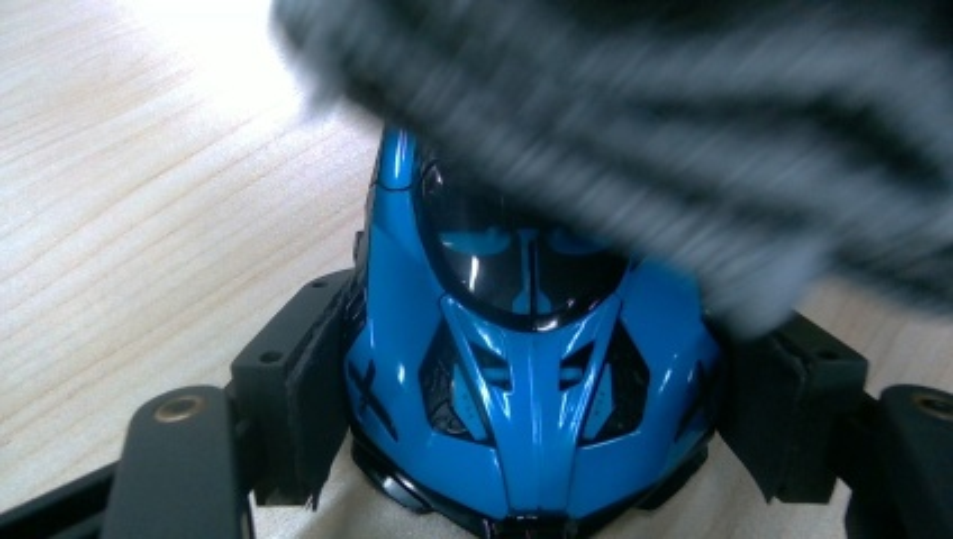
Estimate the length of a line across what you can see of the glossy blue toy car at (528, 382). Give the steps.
True size ≈ 6.1 cm
Endpoints: (351, 291), (695, 468)
Size in the image = sqrt((695 - 351)^2 + (468 - 291)^2) = 387 px
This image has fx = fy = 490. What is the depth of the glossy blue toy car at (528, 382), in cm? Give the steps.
Depth = focal length * true size / size in the image = 490 * 6.1 / 387 = 7.7 cm
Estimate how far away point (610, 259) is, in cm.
8.0
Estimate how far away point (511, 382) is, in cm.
7.2
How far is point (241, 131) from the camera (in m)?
0.142
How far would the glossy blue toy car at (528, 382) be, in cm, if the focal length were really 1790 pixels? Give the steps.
Depth = focal length * true size / size in the image = 1790 * 6.1 / 387 = 28.2 cm
